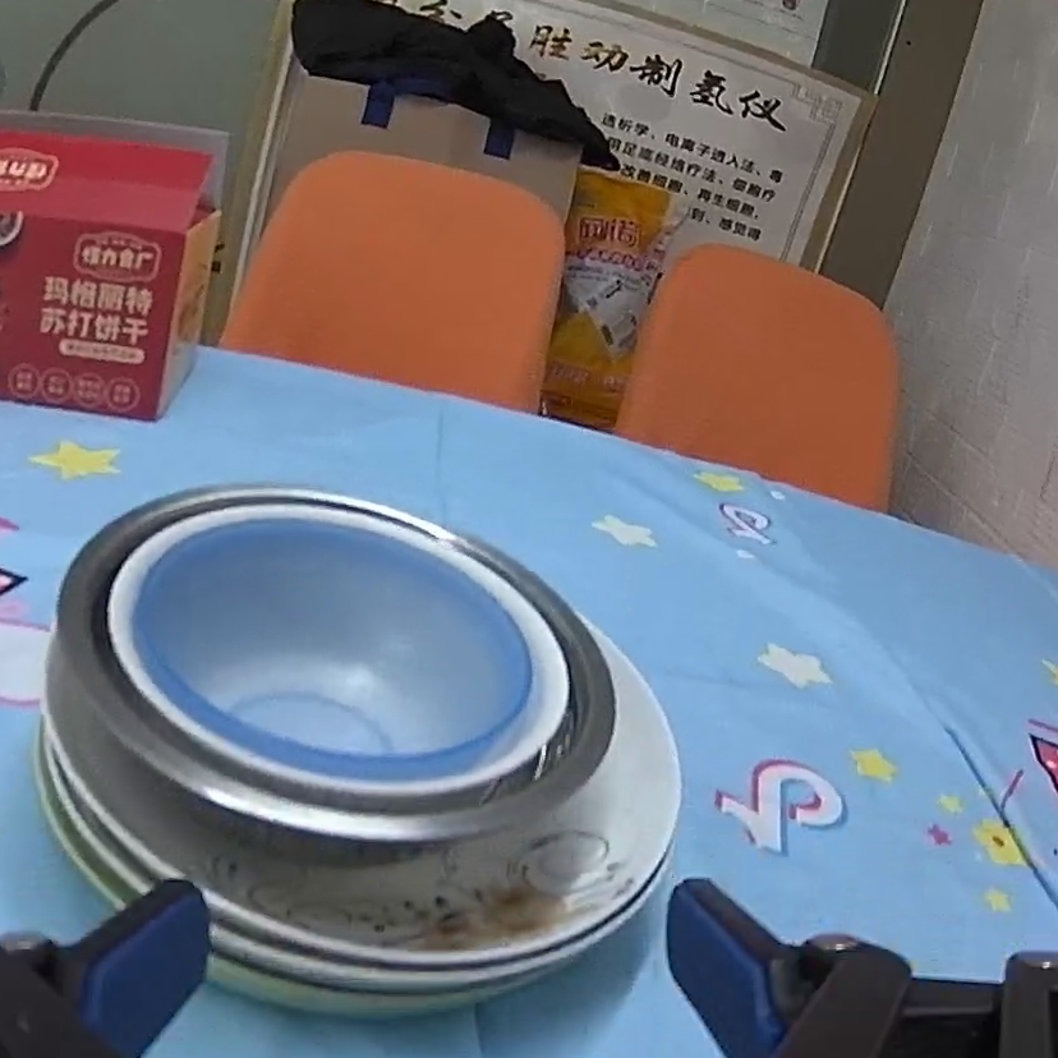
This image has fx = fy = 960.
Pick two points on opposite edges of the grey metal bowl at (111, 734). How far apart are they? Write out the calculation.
Real span: about 13.8 cm
Edges: (58, 611), (609, 745)
Span in pixels = sqrt((609 - 58)^2 + (745 - 611)^2) = 567 px
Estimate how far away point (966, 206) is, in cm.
123.1
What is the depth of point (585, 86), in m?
1.316
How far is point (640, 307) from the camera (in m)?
1.398
